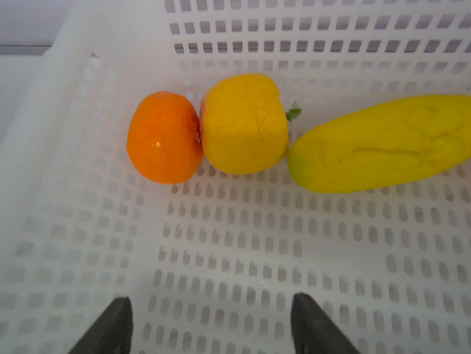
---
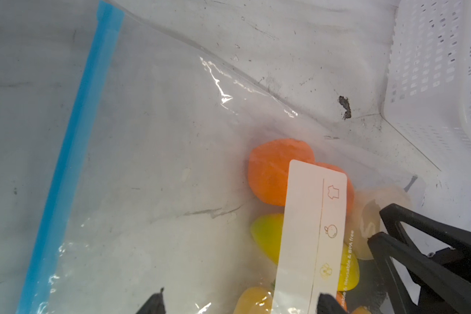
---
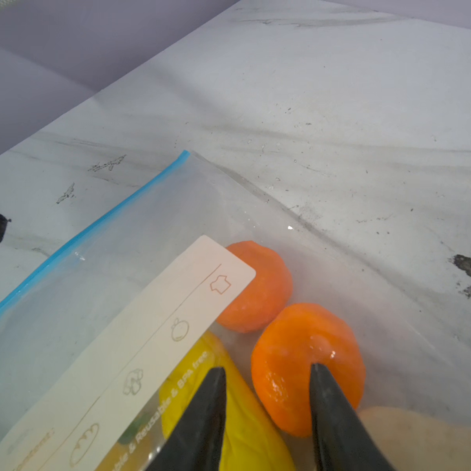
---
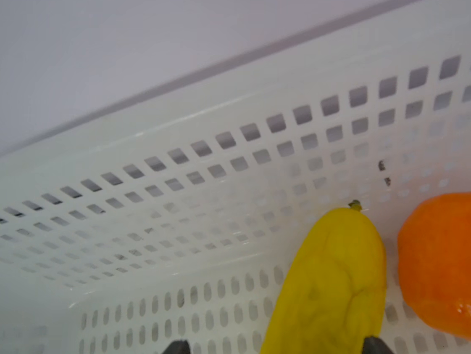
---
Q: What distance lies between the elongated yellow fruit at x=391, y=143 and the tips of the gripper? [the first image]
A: 13.1 cm
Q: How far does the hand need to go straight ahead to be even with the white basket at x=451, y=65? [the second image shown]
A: 22.8 cm
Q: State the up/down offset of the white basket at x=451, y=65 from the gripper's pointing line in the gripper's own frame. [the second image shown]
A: Up 6.0 cm
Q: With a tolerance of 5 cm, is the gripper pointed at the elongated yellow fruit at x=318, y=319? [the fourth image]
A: Yep
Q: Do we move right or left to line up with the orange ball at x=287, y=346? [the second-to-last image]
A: Right
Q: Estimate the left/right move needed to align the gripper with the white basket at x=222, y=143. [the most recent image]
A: Left 1.9 cm
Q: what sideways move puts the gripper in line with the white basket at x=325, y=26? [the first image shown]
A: Right 7.4 cm
